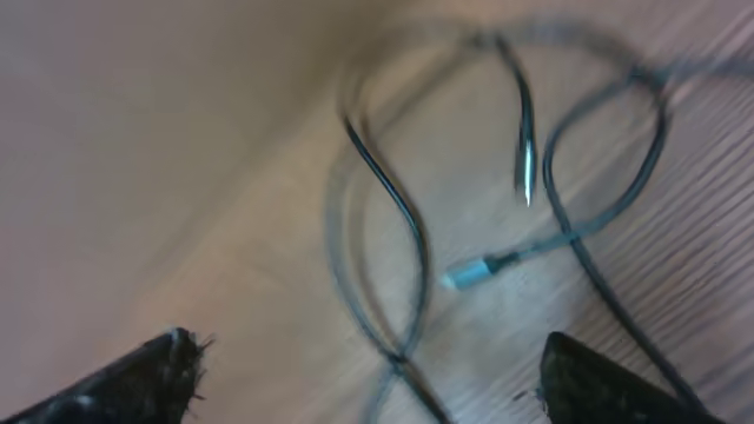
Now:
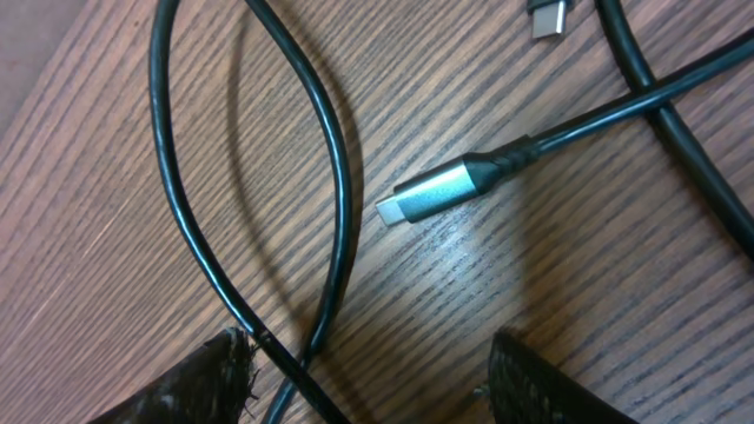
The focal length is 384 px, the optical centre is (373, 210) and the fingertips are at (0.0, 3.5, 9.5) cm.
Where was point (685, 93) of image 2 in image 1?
[587, 234]
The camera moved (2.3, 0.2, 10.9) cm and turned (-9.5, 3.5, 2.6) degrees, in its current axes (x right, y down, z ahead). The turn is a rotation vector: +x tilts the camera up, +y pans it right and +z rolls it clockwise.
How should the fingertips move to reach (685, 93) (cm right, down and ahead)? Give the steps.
Same point in image 1: (587, 234)
Lens distortion: small
With the camera's turn undone = (587, 234) rotated by (9.5, -3.5, -2.6) degrees = (558, 161)
Shift in x = 558 - 685 = -127 px
Pixels from centre = 558 - 373 = 185 px
Depth = (focal length × move right - pixels from centre × move ahead) / shift = (384 × 2.3 - 185 × 10.9) / (-127) = (883.2 - 2016.5) / (-127) = -1133.3 / (-127) = 8.9 cm
Right of the camera = (x - centre x) × depth / focal length = (685 - 373) × 8.9 / 384 = 7.2 cm
Down from the camera = (y - centre y) × depth / focal length = (93 - 210) × 8.9 / 384 = -2.7 cm
Offset = (right, down, depth) - fingertips = (7.2, -2.7, 8.9) - (0.0, 3.5, 9.5) = (7.2, -6.2, -0.6) cm
Between the fingers? no
